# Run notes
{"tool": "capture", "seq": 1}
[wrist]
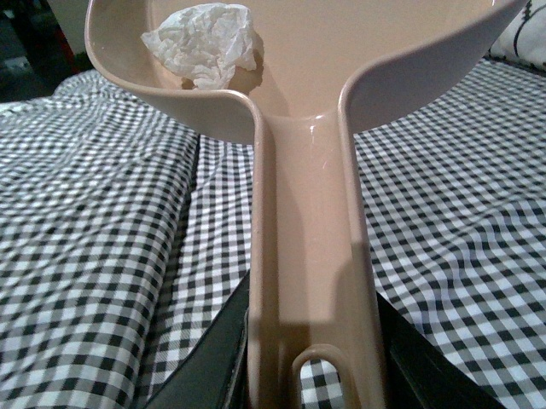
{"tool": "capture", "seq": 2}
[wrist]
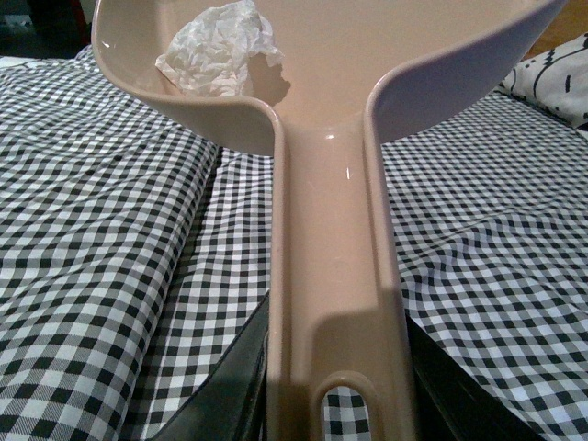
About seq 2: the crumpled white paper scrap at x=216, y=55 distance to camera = 18.0 centimetres.
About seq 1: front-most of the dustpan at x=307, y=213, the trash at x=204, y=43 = The dustpan.
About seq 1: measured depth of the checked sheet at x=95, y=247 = 37.9 centimetres.
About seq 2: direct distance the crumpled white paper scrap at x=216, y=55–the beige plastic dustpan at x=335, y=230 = 12.7 centimetres.
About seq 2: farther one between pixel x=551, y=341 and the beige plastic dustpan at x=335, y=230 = Pixel x=551, y=341.
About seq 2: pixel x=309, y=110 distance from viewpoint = 17.8 centimetres.
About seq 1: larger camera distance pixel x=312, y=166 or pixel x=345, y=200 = Pixel x=312, y=166.
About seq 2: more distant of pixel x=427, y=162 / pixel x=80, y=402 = Pixel x=427, y=162.
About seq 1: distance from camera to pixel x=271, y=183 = 10.3 centimetres.
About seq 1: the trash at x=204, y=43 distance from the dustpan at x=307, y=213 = 13.3 centimetres.
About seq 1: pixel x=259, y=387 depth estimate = 6.7 centimetres.
